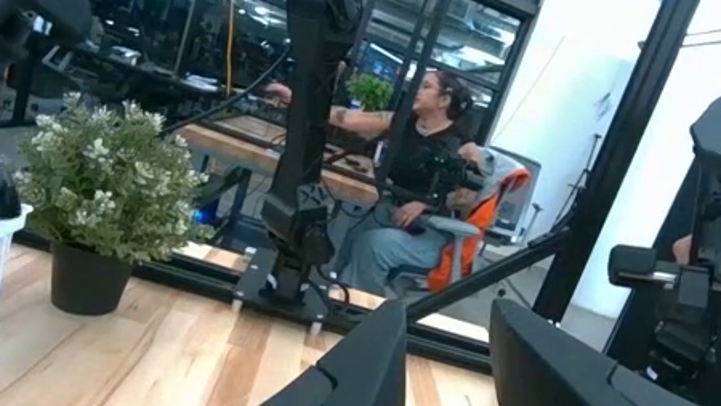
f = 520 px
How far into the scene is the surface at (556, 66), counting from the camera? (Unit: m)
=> approximately 3.401 m
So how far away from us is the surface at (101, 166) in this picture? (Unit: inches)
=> approximately 19.7 in
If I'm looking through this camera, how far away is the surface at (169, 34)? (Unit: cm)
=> approximately 375.6 cm
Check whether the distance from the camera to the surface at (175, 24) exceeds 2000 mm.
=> yep
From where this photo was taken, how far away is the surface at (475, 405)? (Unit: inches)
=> approximately 24.4 in
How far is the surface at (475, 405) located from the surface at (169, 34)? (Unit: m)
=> approximately 3.725 m
